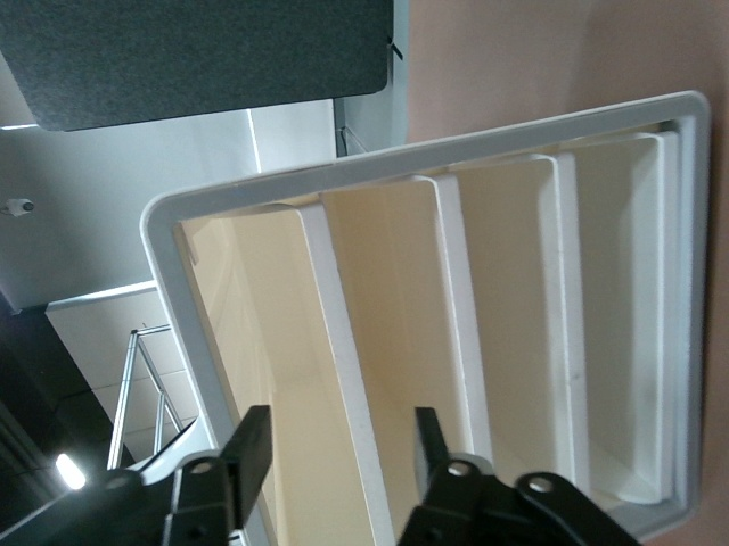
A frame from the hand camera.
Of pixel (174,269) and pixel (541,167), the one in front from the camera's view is pixel (174,269).
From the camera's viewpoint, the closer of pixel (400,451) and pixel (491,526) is pixel (491,526).
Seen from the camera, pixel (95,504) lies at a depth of 98 mm.
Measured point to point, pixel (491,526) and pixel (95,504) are 92 mm apart.
